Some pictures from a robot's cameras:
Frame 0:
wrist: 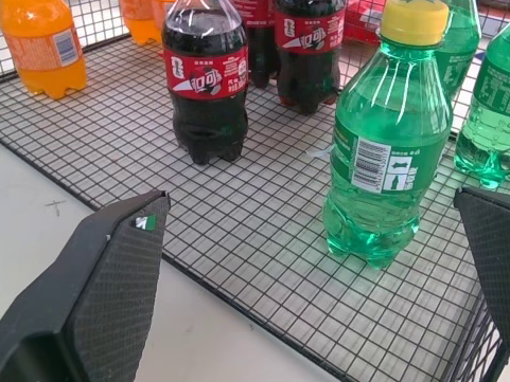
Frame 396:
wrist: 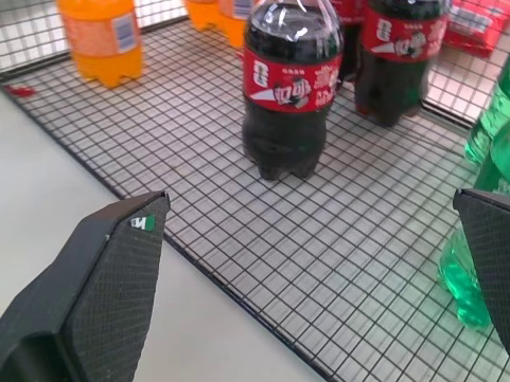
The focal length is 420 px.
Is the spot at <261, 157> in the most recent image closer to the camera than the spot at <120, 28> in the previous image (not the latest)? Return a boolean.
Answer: True
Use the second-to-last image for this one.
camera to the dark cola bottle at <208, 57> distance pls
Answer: 28.7 cm.
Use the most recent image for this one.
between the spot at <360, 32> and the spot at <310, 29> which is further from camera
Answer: The spot at <360, 32>.
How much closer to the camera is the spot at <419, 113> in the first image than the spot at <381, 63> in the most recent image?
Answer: 11.6 cm.
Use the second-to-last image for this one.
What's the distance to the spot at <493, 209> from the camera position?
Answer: 8.5 cm.
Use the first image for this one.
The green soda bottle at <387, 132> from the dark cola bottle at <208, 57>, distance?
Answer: 14.2 cm.
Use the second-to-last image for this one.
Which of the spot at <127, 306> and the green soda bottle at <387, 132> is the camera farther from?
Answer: The green soda bottle at <387, 132>.
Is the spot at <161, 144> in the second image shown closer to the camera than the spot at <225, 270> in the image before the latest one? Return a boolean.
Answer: False
